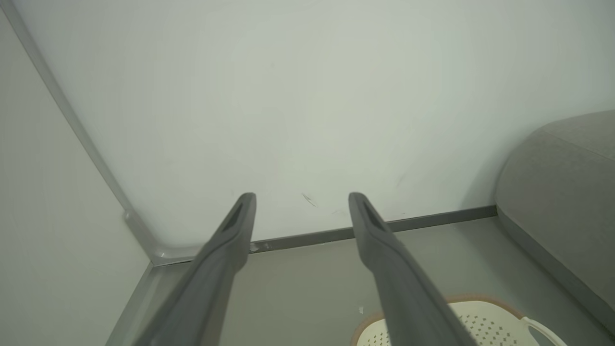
Estimate, in the real 3D scene, the distance from the point at (x=568, y=132) to the basket located at (x=480, y=327). Don't guess: give "None" if it isn't shown.
Close to 0.435 m.
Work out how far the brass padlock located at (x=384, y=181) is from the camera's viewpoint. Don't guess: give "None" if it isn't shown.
None
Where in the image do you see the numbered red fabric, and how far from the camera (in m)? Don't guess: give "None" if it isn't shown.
None
Give me the depth of the point at (x=235, y=236).
0.081 m.
